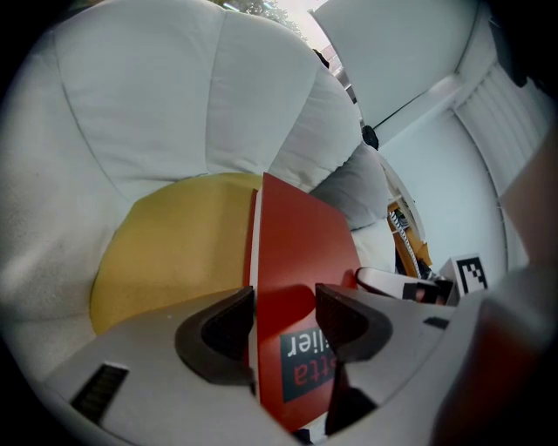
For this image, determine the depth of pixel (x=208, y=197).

About 14.5 cm

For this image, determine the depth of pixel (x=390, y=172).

About 41.3 cm

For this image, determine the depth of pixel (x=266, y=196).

About 12.1 cm

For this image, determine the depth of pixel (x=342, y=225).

About 15.8 cm

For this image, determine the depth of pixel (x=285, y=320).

About 8.3 cm

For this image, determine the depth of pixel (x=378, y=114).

About 105.2 cm

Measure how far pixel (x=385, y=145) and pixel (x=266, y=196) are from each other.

About 224.5 cm

